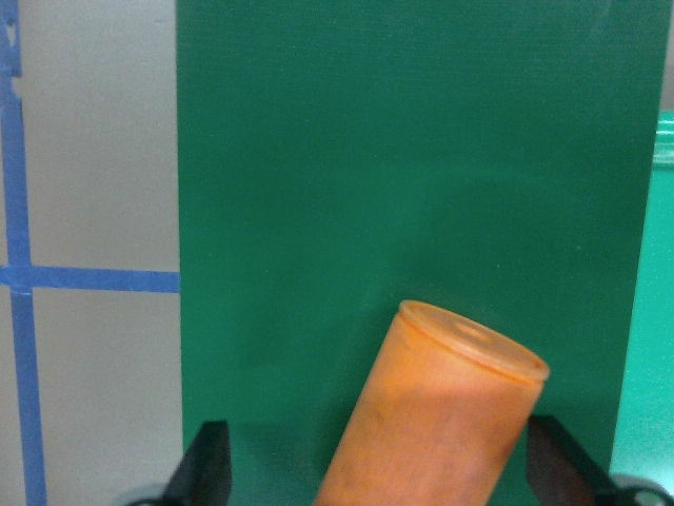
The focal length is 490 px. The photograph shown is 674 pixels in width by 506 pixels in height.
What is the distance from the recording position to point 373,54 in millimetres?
150

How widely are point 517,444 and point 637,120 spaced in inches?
4.53

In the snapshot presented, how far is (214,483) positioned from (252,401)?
0.129ft

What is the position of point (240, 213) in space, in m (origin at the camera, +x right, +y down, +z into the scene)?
(-0.031, -0.013, 0.156)

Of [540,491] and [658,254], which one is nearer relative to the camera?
[540,491]

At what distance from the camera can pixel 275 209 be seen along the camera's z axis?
0.513ft

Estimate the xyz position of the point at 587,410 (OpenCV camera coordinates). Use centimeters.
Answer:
(8.6, 5.5, 17.0)

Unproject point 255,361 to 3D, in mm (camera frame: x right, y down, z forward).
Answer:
(-28, 36, 164)

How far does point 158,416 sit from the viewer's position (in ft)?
0.784

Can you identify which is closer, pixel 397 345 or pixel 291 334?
pixel 397 345

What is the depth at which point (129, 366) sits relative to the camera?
0.769ft

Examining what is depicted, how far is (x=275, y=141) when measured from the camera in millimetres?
153

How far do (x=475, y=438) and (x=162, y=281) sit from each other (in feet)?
0.517

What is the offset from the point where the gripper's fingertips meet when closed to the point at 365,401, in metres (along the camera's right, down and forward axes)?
(-0.004, -0.014, -0.015)

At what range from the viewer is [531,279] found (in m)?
0.162

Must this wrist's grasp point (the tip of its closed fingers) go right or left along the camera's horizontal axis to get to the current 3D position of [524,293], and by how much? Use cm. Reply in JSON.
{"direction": "right", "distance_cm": 5.0}

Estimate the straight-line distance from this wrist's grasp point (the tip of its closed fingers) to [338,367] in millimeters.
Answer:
23

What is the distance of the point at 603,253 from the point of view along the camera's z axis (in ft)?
0.528

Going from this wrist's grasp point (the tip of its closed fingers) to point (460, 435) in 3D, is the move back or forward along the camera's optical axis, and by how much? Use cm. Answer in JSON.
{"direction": "back", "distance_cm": 2.9}

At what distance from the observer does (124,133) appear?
0.217 meters

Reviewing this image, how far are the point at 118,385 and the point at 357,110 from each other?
17.6 centimetres

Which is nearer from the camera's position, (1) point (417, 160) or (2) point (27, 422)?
(1) point (417, 160)

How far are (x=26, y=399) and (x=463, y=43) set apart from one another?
24.7 cm

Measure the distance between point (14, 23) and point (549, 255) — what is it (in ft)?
0.773

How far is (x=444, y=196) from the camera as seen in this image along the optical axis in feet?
0.517

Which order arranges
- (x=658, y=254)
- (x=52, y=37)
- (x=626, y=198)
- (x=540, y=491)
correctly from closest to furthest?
(x=540, y=491) → (x=626, y=198) → (x=52, y=37) → (x=658, y=254)

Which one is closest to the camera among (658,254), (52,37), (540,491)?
(540,491)
